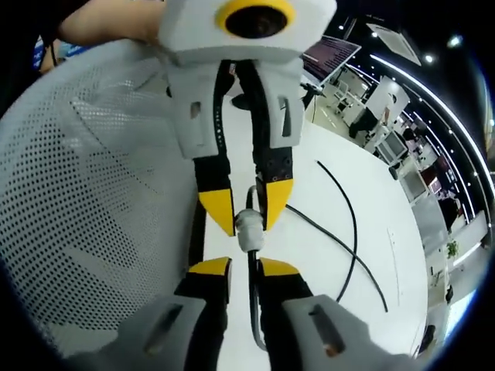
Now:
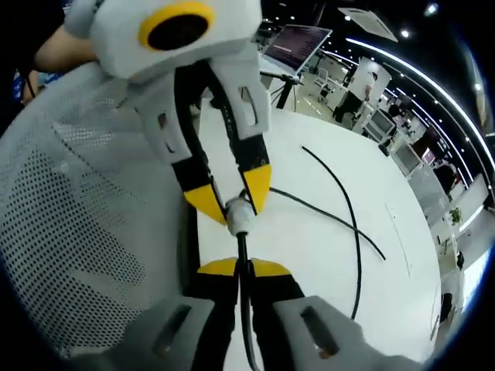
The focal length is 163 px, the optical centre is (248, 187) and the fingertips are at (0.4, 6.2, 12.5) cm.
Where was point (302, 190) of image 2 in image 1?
[311, 208]
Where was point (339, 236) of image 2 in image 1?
[339, 259]
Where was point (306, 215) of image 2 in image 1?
[311, 235]
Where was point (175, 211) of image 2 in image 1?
[185, 208]
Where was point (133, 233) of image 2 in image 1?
[137, 224]
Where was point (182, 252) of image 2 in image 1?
[186, 252]
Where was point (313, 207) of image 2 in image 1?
[320, 227]
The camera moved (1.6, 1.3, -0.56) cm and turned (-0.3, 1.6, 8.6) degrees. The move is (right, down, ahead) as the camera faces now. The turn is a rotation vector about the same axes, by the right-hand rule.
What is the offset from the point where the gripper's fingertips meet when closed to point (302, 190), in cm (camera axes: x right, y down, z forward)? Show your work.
Same point in image 1: (311, 208)
Lens distortion: small
With the camera's turn undone = (311, 208) rotated by (0.3, -1.6, -8.6) degrees = (308, 198)
Parallax in y = 198 - 190 = 8 px, too small to triangulate
Depth ~ 32.4 cm
Right of the camera ~ 11.3 cm
Down from the camera ~ 0.6 cm
From the fingertips = (right, down, depth) - fingertips = (11.3, 0.6, 32.4) - (0.4, 6.2, 12.5) = (10.9, -5.6, 19.9) cm
If I closed now, would that point be between the fingertips? no
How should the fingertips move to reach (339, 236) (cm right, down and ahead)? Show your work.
Same point in image 1: (339, 259)
Lens distortion: too large to triangulate
Depth ~ 27.7 cm
Right of the camera ~ 18.2 cm
Down from the camera ~ 9.7 cm
From the fingertips = (right, down, depth) - fingertips = (18.2, 9.7, 27.7) - (0.4, 6.2, 12.5) = (17.8, 3.5, 15.2) cm
If I closed now, would that point be between the fingertips? no
